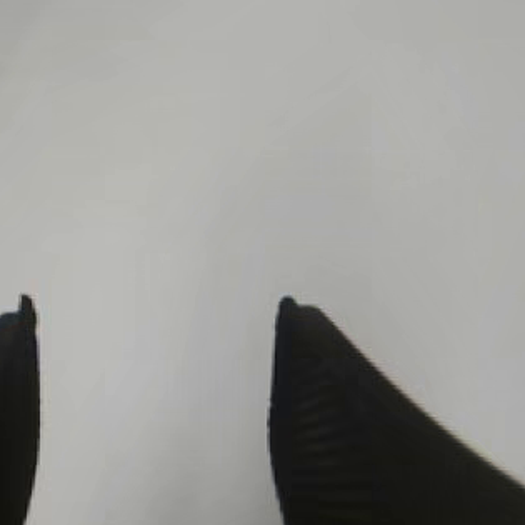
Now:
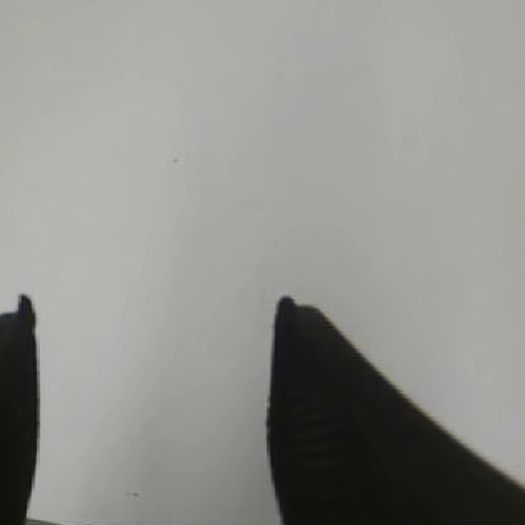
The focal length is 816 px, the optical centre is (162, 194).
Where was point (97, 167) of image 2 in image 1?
[103, 236]
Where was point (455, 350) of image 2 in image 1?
[434, 396]
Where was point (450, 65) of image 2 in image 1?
[422, 135]
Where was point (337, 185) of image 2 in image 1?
[322, 247]
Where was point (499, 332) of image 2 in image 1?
[474, 378]
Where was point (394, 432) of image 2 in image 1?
on the gripper
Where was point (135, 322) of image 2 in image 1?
[141, 378]
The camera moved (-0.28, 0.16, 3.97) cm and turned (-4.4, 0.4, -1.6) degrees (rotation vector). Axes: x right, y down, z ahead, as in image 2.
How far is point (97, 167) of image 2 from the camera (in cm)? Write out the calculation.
In image 1: (103, 236)
Lens distortion: small
Without the rotation = (103, 236) rotated by (4.4, -0.4, 1.6) degrees = (97, 172)
Parallax in y = 172 - 167 = 5 px, too small to triangulate
Estimated depth ≈ 39.2 cm
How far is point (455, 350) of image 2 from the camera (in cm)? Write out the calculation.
In image 1: (434, 396)
Lens distortion: small
Without the rotation = (434, 396) rotated by (4.4, -0.4, 1.6) degrees = (419, 337)
Parallax in x = 419 - 455 = -36 px
Pixels from centre = 419 - 162 = 257 px
Depth = (focal length · move right - pixels from centre · move ahead) / parallax = (816 · (-0.28) - 257 · 3.97) / (-36) = (-228.48 - 1020.29) / (-36) = -1248.77 / (-36) = 34.7 cm
